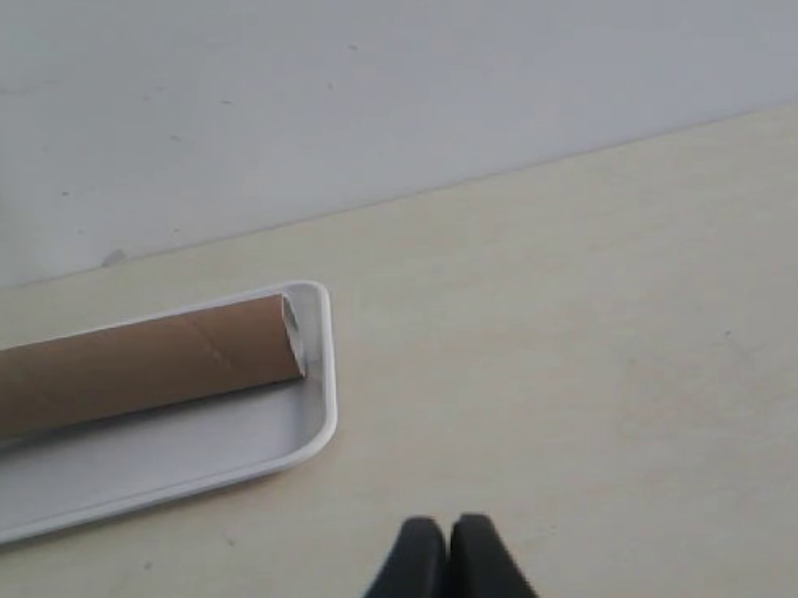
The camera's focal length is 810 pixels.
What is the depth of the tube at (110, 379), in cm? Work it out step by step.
Real size ≈ 5.2 cm
Opposite edges: (100, 329), (118, 417)
Size in the image = sqrt((118 - 100)^2 + (417 - 329)^2) = 90 px
Depth = focal length * real size / size in the image = 810 * 5.2 / 90 = 46.8 cm
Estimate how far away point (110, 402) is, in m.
0.46
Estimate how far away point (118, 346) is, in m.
0.45
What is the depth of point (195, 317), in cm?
46.0
